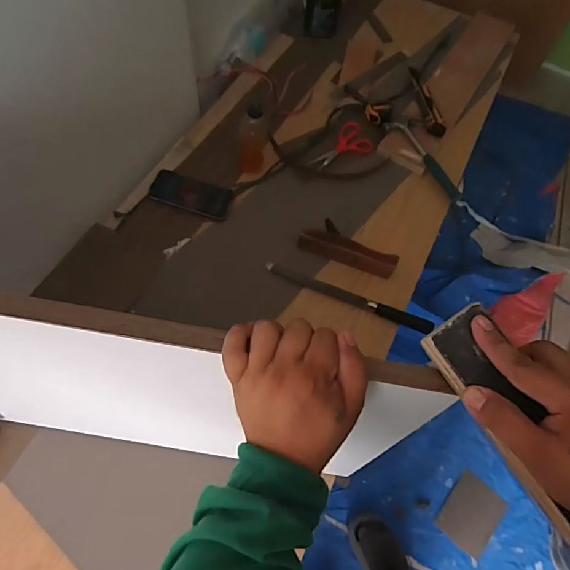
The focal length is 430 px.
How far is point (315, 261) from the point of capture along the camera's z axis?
33.28 inches

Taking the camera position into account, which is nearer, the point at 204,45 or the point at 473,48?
the point at 204,45

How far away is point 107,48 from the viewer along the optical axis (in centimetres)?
78.3

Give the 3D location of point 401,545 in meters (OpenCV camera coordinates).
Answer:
(0.325, 0.727, 1.205)

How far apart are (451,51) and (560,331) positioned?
40.53 inches

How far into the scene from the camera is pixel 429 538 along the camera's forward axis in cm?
120.8

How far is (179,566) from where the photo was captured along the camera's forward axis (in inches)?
11.26

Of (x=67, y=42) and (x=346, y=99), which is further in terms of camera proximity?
(x=346, y=99)

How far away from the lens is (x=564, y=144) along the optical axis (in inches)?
75.01

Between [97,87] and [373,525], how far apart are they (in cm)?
121.6

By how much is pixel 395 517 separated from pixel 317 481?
1107mm

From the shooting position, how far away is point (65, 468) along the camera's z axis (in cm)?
63.4

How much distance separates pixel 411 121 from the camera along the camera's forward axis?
1.011 m

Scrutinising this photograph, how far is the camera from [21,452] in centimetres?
65.4

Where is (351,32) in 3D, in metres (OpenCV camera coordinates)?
(0.185, -0.708, 1.203)

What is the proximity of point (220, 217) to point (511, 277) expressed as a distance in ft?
3.734

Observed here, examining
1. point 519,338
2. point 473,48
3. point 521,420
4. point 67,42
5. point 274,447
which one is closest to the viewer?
point 521,420

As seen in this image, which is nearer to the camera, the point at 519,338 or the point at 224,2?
the point at 224,2

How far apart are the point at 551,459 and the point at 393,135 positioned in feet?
2.844

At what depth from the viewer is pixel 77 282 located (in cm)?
79.2

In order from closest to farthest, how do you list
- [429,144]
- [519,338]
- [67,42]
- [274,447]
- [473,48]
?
[274,447] → [67,42] → [429,144] → [473,48] → [519,338]

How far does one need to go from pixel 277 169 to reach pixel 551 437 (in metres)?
0.786

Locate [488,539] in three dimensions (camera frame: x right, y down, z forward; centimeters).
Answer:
(55.4, 69.4, 117.6)
